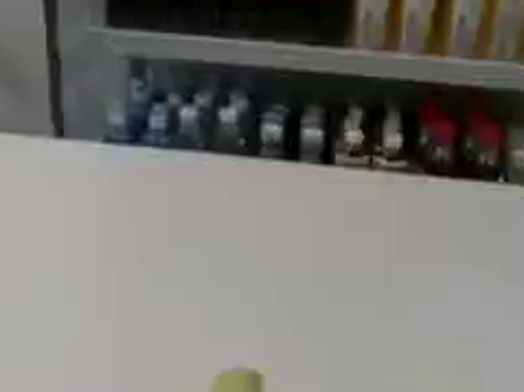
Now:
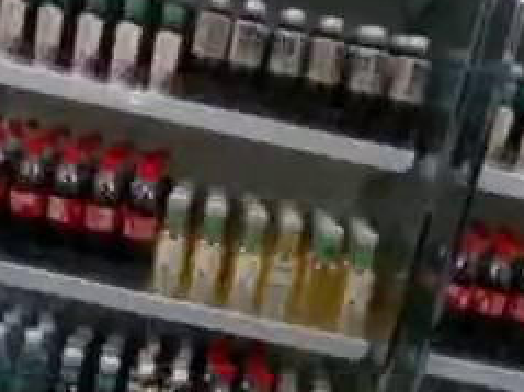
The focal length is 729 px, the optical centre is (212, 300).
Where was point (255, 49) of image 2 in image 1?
out of view
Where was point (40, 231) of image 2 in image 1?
out of view
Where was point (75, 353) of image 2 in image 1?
[274, 128]
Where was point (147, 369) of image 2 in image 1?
[354, 137]
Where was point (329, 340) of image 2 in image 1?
out of view
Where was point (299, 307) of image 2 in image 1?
out of view
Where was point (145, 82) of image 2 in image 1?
out of view
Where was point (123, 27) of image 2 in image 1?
out of view
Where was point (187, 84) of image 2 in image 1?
out of view
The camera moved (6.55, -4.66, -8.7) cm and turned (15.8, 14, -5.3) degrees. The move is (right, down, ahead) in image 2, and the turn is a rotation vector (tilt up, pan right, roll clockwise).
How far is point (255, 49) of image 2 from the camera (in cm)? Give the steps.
Match in image 1: out of view, so can't triangulate
Depth by eye ≈ 131.3 cm
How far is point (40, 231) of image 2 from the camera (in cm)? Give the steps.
Match in image 1: out of view, so can't triangulate
Depth by eye ≈ 139.1 cm
